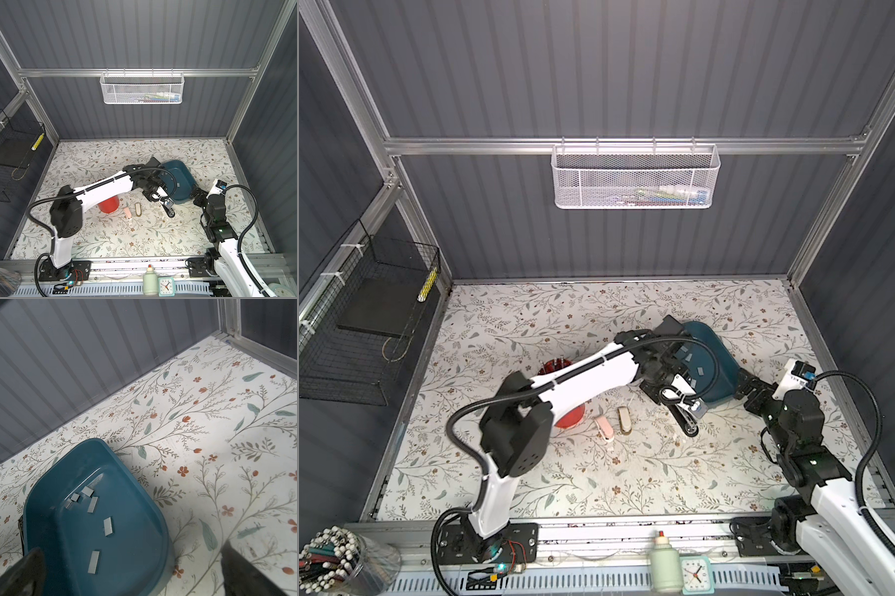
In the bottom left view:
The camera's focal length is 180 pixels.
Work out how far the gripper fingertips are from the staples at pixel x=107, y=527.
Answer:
The distance from the fingertips to the staples at pixel x=107, y=527 is 0.183 m.
